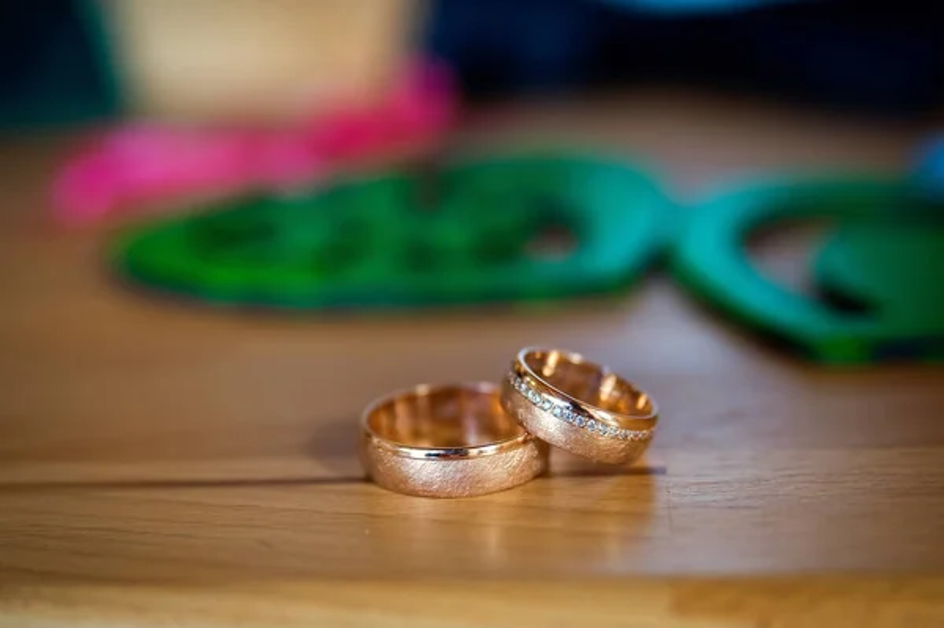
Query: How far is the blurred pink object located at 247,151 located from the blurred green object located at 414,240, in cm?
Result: 7.3
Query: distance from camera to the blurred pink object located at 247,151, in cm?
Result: 33.1
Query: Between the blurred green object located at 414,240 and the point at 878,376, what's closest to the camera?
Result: point at 878,376
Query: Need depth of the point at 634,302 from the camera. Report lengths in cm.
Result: 25.5
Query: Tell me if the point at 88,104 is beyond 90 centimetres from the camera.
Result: no
